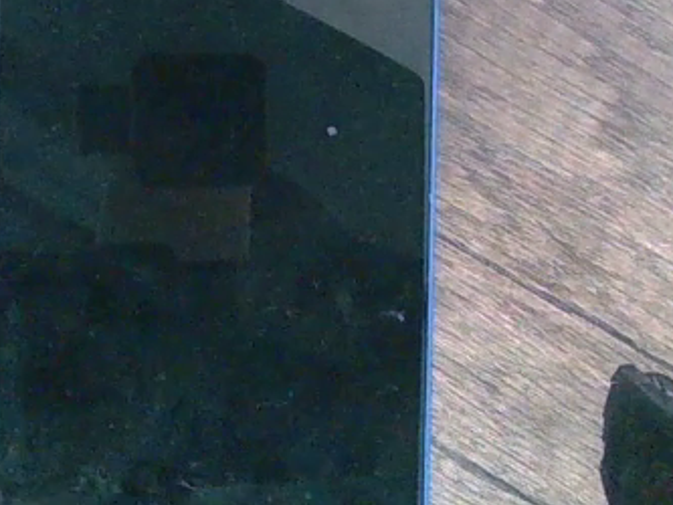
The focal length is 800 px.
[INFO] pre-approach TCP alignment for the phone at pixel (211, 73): Left: 0.1 inches, then up: 1.1 inches.
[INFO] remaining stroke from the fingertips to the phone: 1.8 inches.
